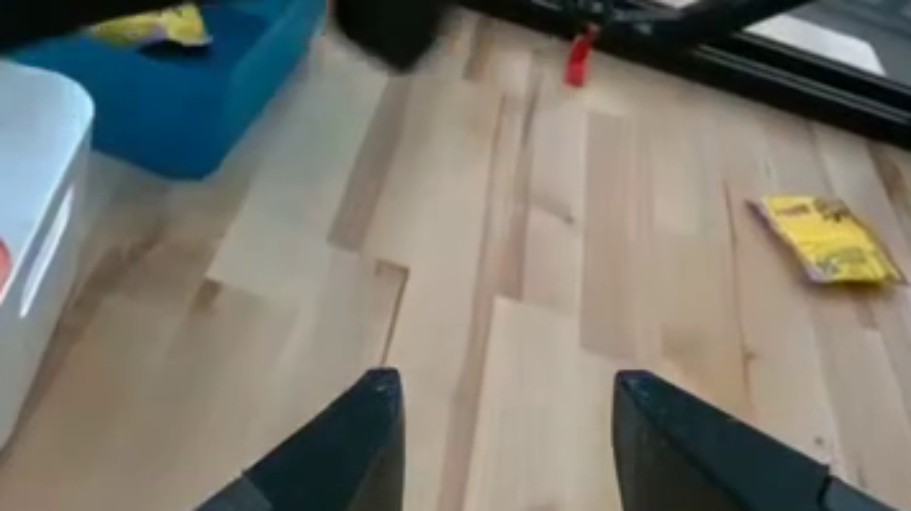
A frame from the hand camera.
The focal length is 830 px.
If the gripper moved a little to the right in this view, would it get closer to the yellow candy packet at (842, 255)?
yes
Does the left side of the frame lie nearer to the yellow candy packet at (842, 255) than the right side does?
no
